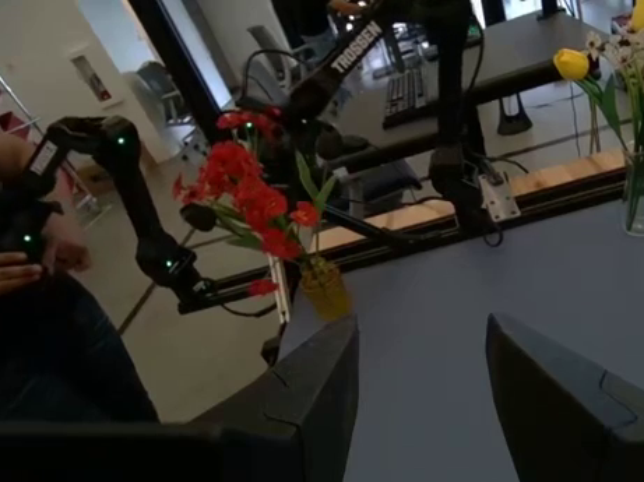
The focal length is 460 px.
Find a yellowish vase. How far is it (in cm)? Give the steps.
Position in the image: (324, 288)
Endpoints: (305, 293), (343, 278)
Apparent size = sqrt((343 - 305)**2 + (293 - 278)**2) = 41 px
Physical size ~ 6.8 cm
Distance = focal length * physical size / apparent size = 460 * 6.8 / 41 = 76.3 cm
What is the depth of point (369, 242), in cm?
91.0
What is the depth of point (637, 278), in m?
0.63
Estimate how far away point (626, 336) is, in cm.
56.4
